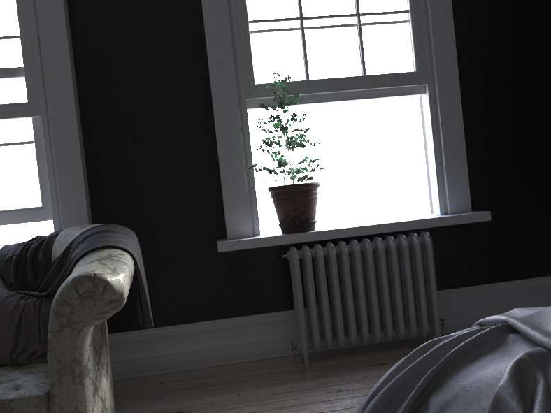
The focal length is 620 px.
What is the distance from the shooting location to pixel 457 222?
4440 millimetres

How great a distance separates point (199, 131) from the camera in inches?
179

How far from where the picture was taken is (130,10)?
447cm

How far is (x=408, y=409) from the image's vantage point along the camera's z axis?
1.89 m

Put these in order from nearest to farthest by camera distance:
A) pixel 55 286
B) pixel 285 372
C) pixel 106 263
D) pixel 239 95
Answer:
pixel 106 263
pixel 55 286
pixel 285 372
pixel 239 95

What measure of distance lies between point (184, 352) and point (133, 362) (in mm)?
363

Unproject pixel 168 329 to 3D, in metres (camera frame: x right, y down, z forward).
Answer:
(-0.77, 0.89, 4.52)

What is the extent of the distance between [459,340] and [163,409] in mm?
2223

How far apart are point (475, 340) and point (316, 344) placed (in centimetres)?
238

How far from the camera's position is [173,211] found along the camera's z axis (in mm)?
4522

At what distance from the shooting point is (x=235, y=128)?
4.42 m

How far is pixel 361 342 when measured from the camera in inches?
172

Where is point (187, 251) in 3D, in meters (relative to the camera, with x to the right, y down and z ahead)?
(-0.64, 0.33, 4.54)

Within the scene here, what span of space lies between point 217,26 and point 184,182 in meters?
1.13

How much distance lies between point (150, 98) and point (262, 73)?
823mm

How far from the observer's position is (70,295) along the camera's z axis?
2.81 m

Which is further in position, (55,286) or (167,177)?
(167,177)

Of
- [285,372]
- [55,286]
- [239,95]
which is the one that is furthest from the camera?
[239,95]

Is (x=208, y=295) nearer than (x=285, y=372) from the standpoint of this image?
No

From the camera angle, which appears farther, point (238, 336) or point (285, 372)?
point (238, 336)

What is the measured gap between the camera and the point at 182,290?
4.54 metres

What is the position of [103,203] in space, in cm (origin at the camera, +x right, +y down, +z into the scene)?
(-123, -2, 447)

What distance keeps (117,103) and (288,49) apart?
1.29 meters
